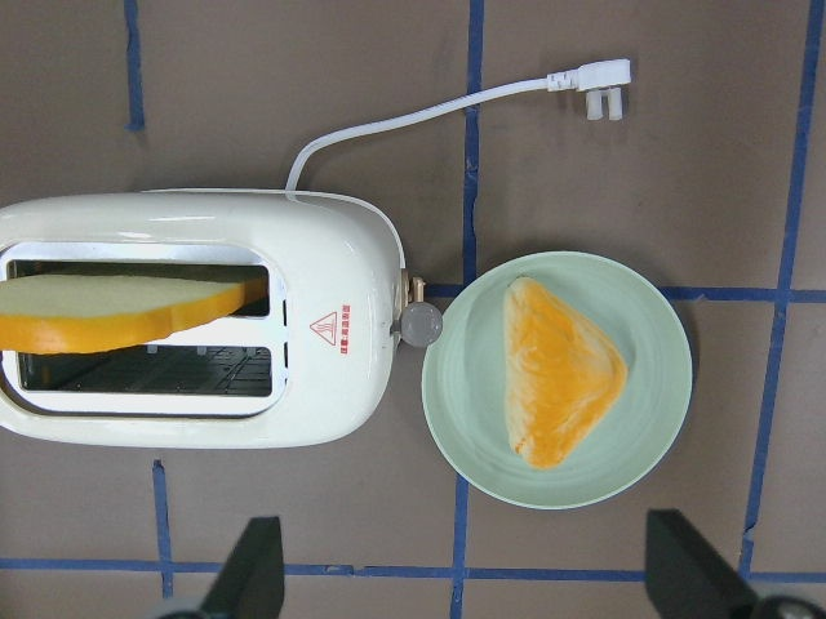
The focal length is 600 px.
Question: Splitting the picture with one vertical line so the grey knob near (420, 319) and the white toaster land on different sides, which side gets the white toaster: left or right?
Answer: Left.

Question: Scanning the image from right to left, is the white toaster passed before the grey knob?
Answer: No.

